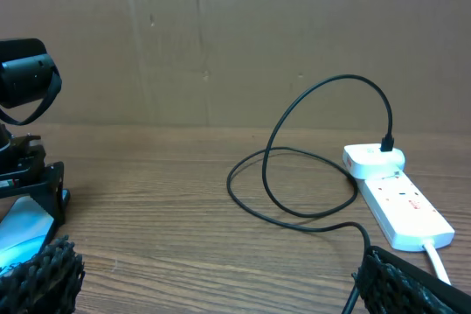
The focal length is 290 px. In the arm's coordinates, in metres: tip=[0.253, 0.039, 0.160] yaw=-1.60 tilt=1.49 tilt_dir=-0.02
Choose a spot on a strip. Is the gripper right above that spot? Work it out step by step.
Strip: at (402, 205)
Spot straight below the gripper: below the image
Offset right in the image ≈ 0.198 m
Offset up in the image ≈ 0.195 m
Image right, in the arm's axes = (cos(yaw), sin(yaw)) = (cos(-1.60), sin(-1.60)) = (-0.029, -1.000)
Image up, in the arm's axes = (-sin(yaw), cos(yaw)) = (1.000, -0.029)
Move = offset right × image right + offset up × image up = 0.198 × (-0.029, -1.000) + 0.195 × (1.000, -0.029) = (0.189, -0.204) m
Target = tip + move = (0.253, 0.039) + (0.189, -0.204) = (0.442, -0.165) m
Length of the move = √(0.189² + (-0.204)²) = 0.278 m
Lined up (within 0.02 m)? 0.278 ≥ 0.02, so no
